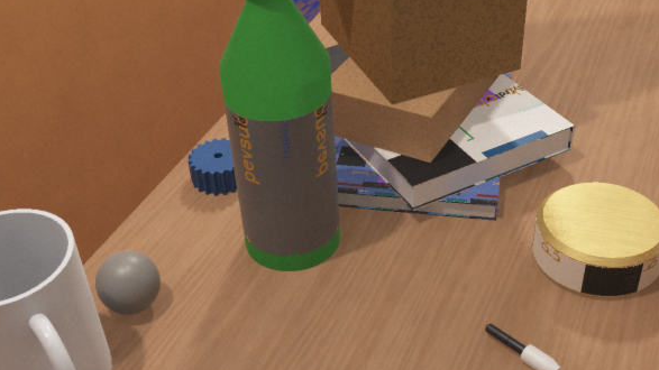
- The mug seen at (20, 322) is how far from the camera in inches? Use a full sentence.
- The camera sees the mug seen at (20, 322) at a depth of 18.3 inches.
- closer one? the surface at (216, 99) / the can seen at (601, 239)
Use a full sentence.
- The nearer to the camera, of the surface at (216, 99) and the can seen at (601, 239), is the can seen at (601, 239).
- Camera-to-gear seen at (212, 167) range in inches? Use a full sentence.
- The camera is separated from the gear seen at (212, 167) by 26.7 inches.
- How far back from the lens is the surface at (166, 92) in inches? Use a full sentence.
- The depth at the surface at (166, 92) is 50.7 inches.
